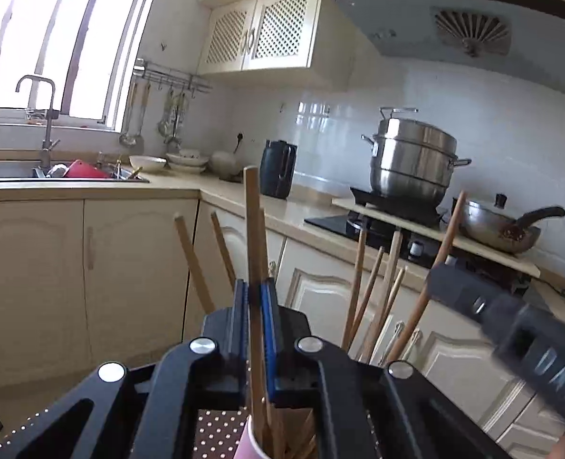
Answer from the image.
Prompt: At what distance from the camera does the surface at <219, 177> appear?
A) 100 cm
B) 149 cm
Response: B

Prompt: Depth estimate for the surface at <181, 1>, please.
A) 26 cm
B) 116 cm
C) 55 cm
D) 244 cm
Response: B

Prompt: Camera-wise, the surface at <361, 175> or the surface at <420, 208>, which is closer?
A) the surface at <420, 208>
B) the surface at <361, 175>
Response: A

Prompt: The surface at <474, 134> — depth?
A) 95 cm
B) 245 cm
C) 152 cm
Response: A

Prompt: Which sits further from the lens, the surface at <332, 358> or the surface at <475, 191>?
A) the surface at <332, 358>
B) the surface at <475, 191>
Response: B

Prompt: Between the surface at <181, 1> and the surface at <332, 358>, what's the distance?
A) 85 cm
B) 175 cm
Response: B

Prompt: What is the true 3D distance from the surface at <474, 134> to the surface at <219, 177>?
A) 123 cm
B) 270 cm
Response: A

